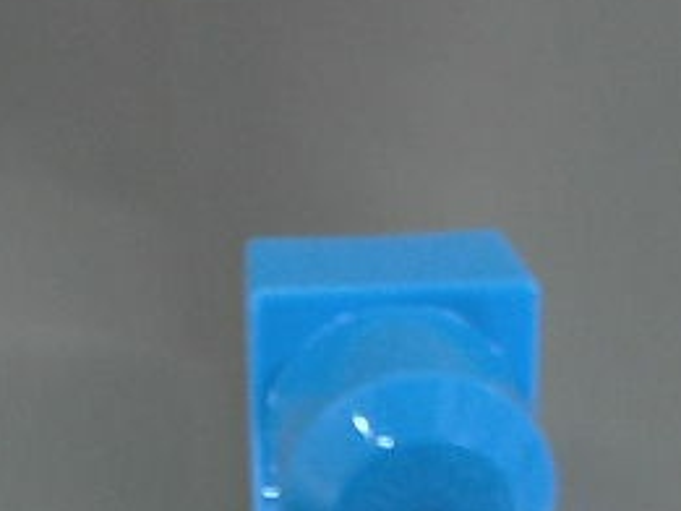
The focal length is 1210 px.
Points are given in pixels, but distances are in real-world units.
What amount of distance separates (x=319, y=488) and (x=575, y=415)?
11.5 cm

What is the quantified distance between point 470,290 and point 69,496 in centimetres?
10.8

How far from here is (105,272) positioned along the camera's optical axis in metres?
0.205

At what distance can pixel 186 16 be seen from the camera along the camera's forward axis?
19.9cm

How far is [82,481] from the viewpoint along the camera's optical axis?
211mm

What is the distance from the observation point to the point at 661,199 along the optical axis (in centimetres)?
21.5

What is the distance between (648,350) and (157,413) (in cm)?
8.7

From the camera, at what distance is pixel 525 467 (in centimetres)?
11.7

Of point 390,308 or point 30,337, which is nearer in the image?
point 390,308

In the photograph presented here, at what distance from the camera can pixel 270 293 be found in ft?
0.417

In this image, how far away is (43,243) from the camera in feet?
0.665

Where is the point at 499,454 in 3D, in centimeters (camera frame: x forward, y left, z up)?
(11.4, -1.5, -1.8)

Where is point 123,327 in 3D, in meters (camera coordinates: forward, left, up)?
(0.207, 0.037, -0.012)

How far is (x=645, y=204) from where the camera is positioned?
0.214 m

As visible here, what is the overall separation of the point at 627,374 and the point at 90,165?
0.101 metres

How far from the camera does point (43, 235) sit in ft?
0.664

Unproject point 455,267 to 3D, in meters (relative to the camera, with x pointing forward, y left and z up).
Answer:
(0.134, -0.013, -0.001)

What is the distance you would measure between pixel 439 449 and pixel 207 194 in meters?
0.101

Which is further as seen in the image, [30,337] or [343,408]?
[30,337]
